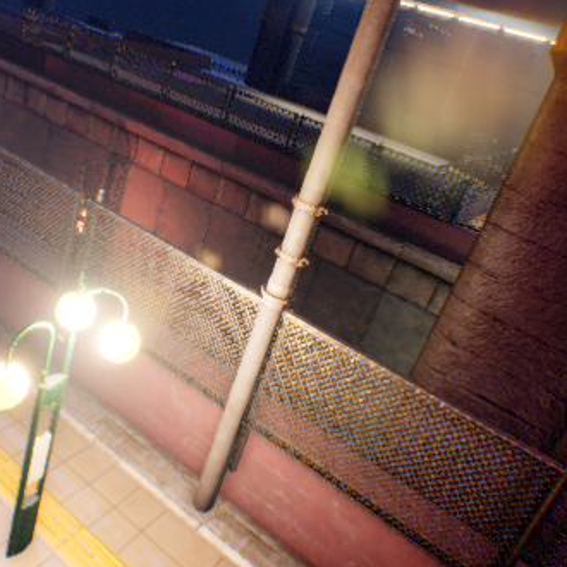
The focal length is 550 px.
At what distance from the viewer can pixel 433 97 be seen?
147ft

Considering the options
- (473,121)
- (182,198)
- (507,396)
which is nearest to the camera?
(507,396)

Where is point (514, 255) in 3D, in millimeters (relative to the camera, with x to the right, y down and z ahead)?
(2095, -288, 5241)

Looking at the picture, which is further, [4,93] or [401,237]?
[4,93]

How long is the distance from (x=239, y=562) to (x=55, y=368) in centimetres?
297

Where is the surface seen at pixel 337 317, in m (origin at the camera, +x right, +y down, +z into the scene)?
(1.51, 0.91, 16.45)

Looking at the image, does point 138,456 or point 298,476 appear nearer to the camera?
point 298,476

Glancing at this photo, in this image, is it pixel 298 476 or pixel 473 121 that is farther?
pixel 473 121

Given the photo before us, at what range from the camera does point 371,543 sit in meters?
4.88

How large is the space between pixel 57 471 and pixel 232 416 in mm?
1806

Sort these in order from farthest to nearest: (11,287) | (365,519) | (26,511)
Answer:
(11,287)
(365,519)
(26,511)

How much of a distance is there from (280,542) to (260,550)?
0.24 meters

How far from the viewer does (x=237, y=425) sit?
4.94 metres

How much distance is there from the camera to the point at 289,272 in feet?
14.1

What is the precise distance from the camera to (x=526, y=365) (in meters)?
5.43

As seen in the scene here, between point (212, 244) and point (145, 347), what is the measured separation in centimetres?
1276

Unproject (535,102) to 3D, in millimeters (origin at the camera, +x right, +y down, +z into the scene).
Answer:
(18509, -13657, 41618)

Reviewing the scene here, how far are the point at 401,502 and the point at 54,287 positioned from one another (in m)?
4.00

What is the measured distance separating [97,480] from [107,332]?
7.29 ft

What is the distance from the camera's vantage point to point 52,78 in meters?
19.8

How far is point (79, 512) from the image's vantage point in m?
4.88

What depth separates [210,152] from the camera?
17339 millimetres

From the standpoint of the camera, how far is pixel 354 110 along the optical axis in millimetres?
3816
